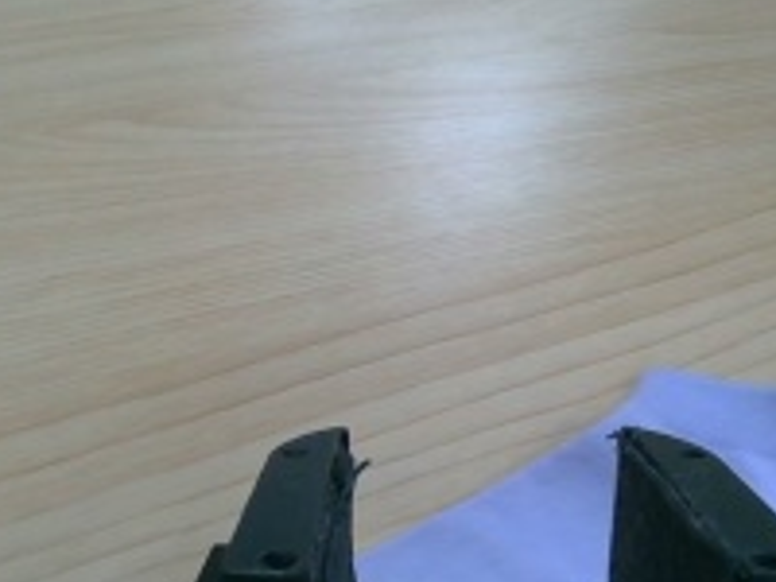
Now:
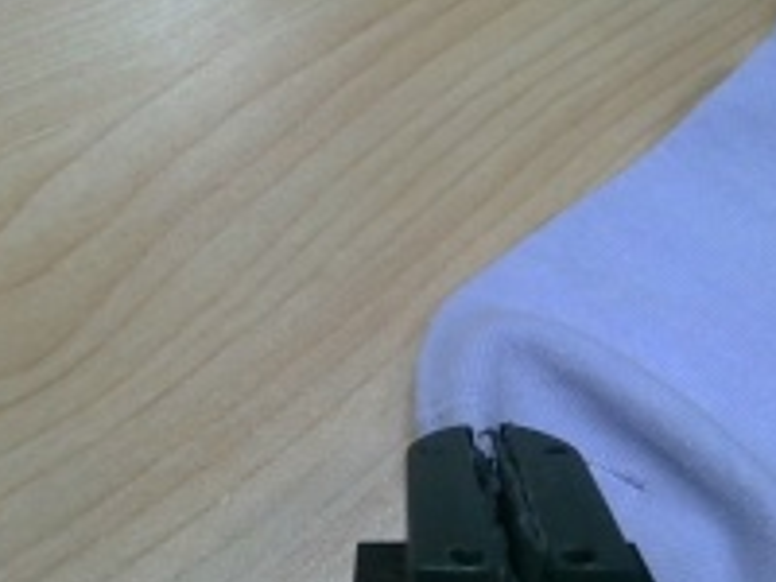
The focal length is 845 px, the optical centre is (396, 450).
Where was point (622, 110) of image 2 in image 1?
out of view
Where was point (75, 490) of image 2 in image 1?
out of view
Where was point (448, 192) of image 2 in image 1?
out of view
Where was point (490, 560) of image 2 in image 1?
on the gripper
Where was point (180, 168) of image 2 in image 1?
out of view
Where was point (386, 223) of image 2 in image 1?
out of view
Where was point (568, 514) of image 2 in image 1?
on the gripper
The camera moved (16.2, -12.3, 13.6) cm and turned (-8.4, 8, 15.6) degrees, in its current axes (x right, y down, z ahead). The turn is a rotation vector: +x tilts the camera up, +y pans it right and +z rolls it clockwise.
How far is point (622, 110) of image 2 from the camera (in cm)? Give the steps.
Same point in image 1: out of view, so can't triangulate
Estimated depth ≈ 15.9 cm
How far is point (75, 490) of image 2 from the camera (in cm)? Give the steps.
Same point in image 1: out of view, so can't triangulate
Estimated depth ≈ 11.5 cm
